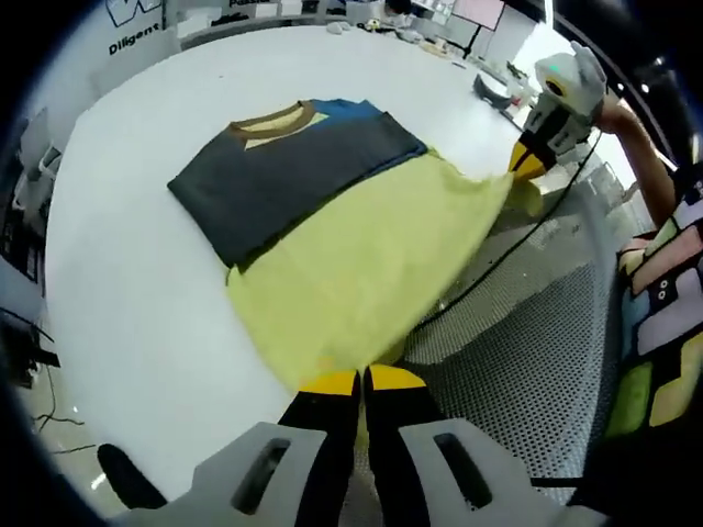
foreground pick, the point at <266, 382> vs the point at <439, 206> - the point at <266, 382>
depth margin the point at <241, 347> over the point at <448, 445> - 11 cm
farther-by the point at <388, 282> vs the point at <285, 385> - 5 cm
the point at <255, 390> depth estimate - 15 cm
Euclidean the point at <255, 390>–the point at <448, 445> - 16 cm
